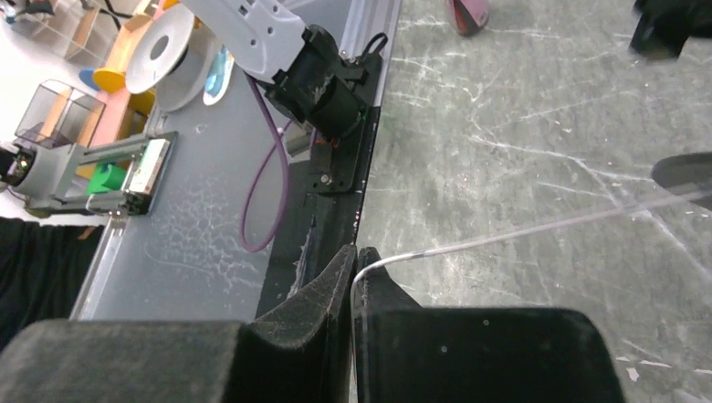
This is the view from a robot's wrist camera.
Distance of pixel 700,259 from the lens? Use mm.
268mm.
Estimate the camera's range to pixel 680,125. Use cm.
30.5cm.
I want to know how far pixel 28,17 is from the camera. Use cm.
205.5cm.
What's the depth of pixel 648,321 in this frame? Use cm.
27.1cm.
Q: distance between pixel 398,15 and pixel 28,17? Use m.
2.366m.
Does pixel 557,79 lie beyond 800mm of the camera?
No.
